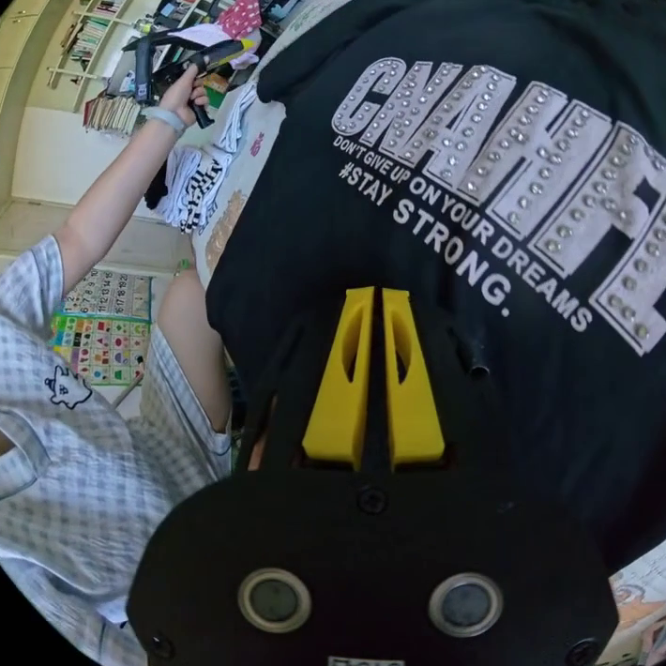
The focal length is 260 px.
Could you estimate how far point (475, 67) is from the camera?
1. 6 centimeters
2. 4 centimeters
3. 12 centimeters
4. 21 centimeters
Answer: 3
Which one is closer to the lens, point (167, 269) or point (568, 470), in this image?
1. point (167, 269)
2. point (568, 470)
Answer: 2
depth of point (565, 417)
1. 11 centimeters
2. 44 centimeters
3. 5 centimeters
4. 22 centimeters
Answer: 1
Relative to the camera, is point (319, 206) farther off than point (233, 212)?
1. Yes
2. No
Answer: 2
